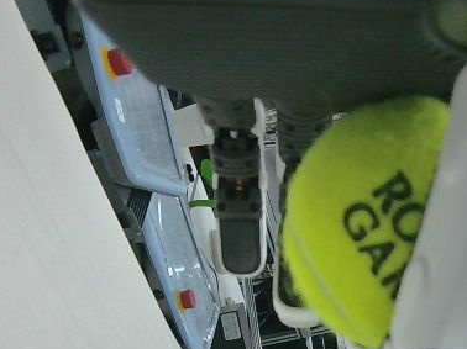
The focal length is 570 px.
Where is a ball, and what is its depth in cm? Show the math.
Location: (393, 232)
Endpoints: (321, 321), (384, 101)
Apparent span = √((384 - 321)² + (321 - 101)²) = 229 px
Physical span ≈ 4.1 cm
Depth = focal length · physical span / apparent span = 570 · 4.1 / 229 = 10.2 cm
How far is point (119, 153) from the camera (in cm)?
58.7
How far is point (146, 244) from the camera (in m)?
0.786
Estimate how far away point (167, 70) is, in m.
0.086
